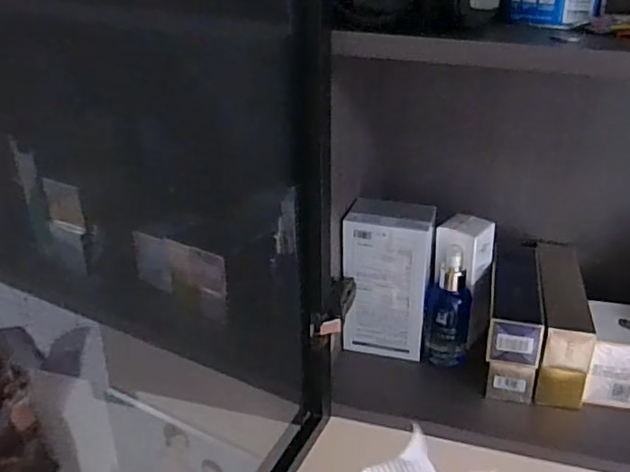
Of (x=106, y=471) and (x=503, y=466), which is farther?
(x=106, y=471)

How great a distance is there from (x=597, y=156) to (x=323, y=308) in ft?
1.352

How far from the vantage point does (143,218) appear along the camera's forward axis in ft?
2.610

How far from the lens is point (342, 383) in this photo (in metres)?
0.666

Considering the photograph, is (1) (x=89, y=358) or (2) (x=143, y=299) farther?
(1) (x=89, y=358)

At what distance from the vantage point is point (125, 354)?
55.96 inches

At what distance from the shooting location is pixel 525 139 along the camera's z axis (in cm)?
69.8

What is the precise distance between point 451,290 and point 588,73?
1.082 ft

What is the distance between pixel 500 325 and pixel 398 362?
0.146 m

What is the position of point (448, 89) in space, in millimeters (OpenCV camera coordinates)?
(171, -186, 684)

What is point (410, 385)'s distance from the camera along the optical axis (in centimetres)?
64.8

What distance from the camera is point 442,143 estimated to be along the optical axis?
70.6cm

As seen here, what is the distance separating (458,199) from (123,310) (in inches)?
18.27

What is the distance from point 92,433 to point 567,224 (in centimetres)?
134.4

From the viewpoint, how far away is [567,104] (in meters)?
0.671

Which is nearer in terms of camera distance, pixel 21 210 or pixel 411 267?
pixel 411 267

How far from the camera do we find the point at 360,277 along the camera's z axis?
61.4 cm

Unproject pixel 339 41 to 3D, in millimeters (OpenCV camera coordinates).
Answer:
(30, -218, 619)

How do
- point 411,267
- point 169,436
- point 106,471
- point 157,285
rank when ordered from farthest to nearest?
point 106,471
point 169,436
point 157,285
point 411,267

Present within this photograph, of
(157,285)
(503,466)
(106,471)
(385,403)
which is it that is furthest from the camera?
(106,471)

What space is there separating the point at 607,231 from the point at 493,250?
166 millimetres

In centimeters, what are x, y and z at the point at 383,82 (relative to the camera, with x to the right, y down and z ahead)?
(8.4, -18.4, 65.6)

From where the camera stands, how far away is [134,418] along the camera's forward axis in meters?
1.599
